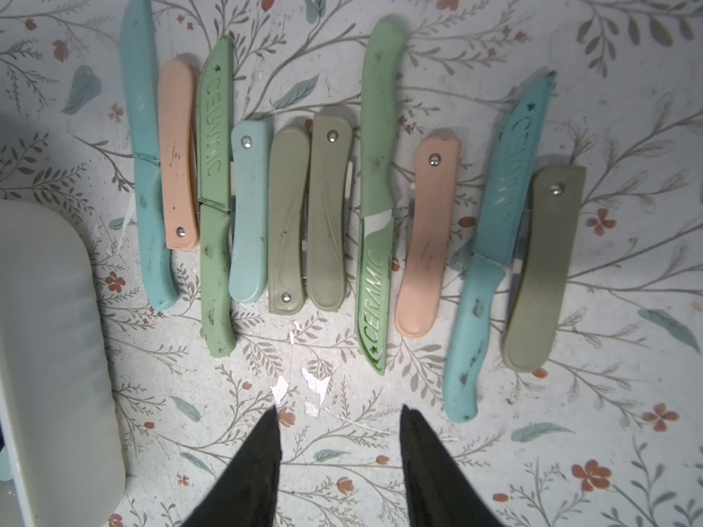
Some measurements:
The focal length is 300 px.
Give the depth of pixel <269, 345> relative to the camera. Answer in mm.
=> 190 mm.
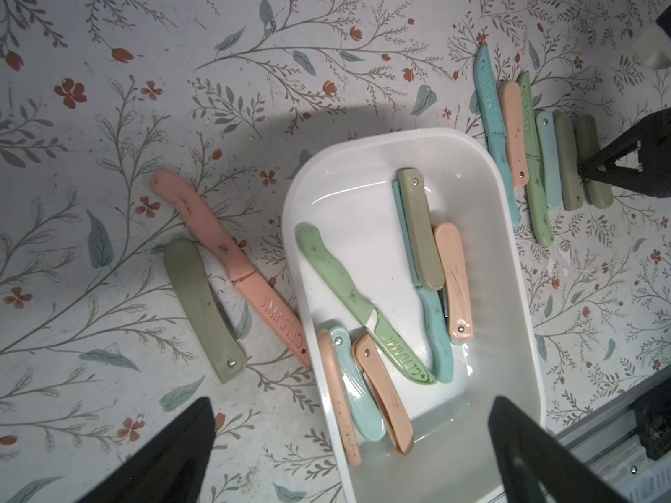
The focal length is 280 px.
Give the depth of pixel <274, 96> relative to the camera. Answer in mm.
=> 223 mm.
